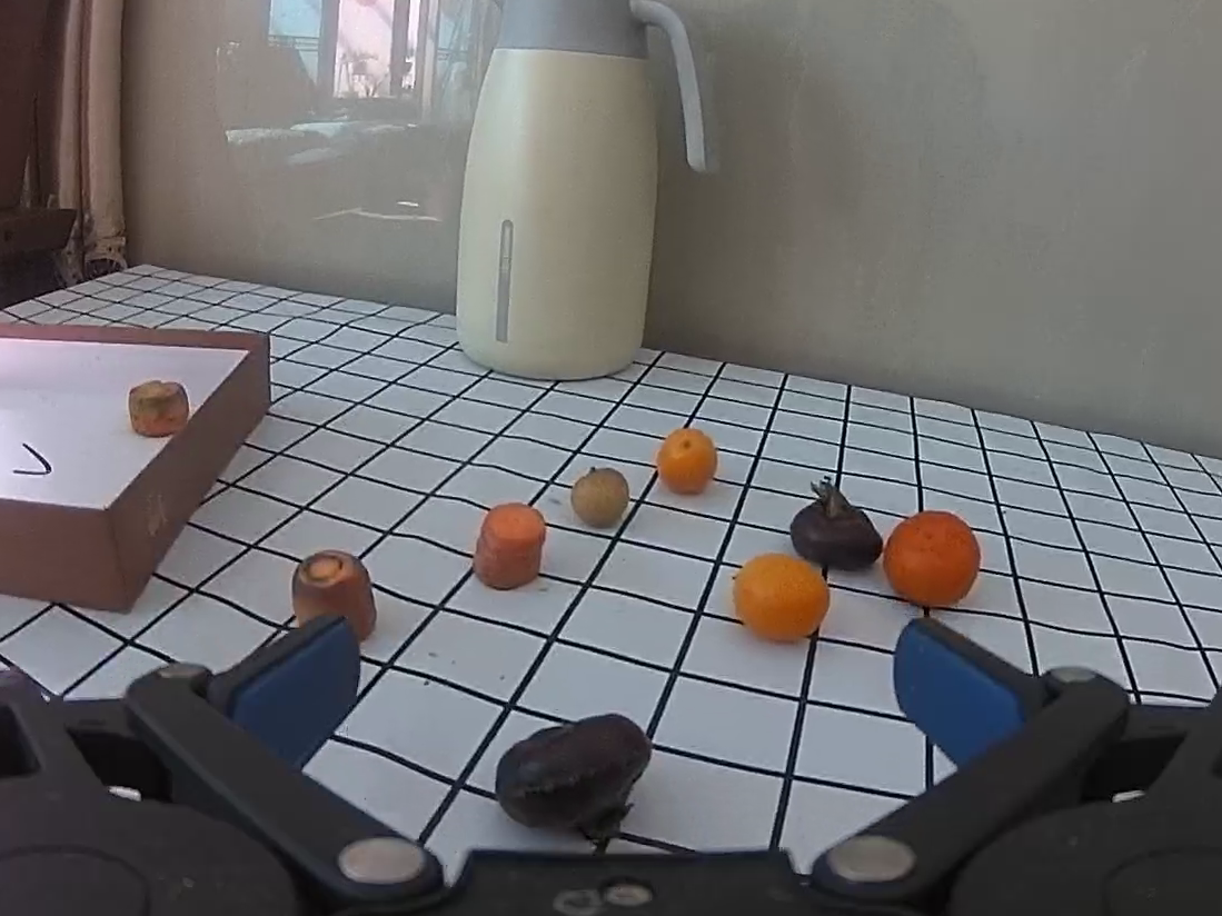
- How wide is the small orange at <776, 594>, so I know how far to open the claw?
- approximately 3.7 cm
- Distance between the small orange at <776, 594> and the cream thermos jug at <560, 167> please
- approximately 31.7 cm
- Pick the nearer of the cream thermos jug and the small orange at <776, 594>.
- the small orange
